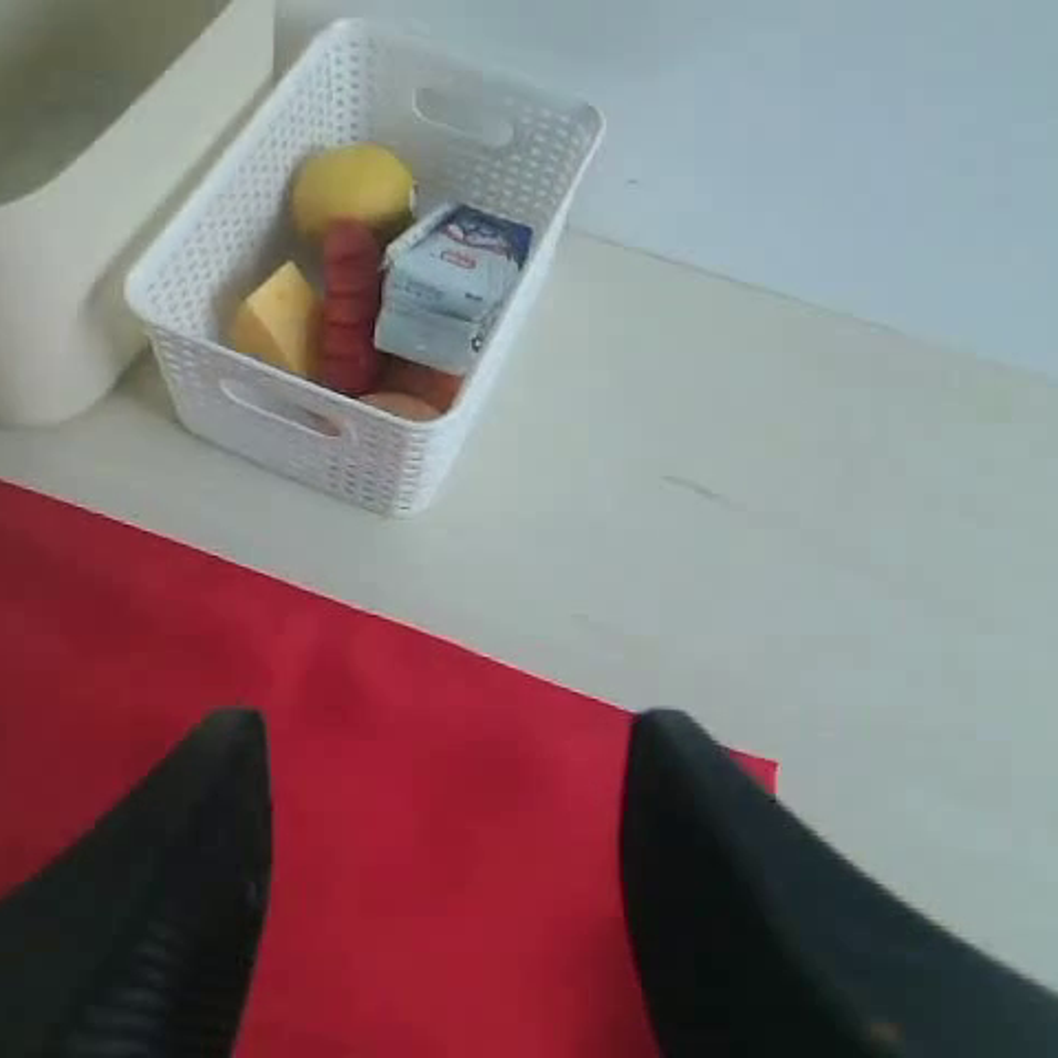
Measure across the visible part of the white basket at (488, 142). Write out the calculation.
True size: about 22.0 cm
Opposite edges: (251, 457), (442, 55)
Size in the image = sqrt((442 - 251)^2 + (457 - 55)^2) = 445 px
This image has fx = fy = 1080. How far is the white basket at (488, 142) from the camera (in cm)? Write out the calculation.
Distance from the camera = focal length * true size / size in the image = 1080 * 22.0 / 445 = 53.4 cm
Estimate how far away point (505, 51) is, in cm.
52.5
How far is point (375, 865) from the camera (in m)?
0.409
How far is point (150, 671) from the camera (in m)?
0.438
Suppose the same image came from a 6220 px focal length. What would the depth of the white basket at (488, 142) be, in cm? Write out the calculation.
Distance from the camera = focal length * true size / size in the image = 6220 * 22.0 / 445 = 307.5 cm
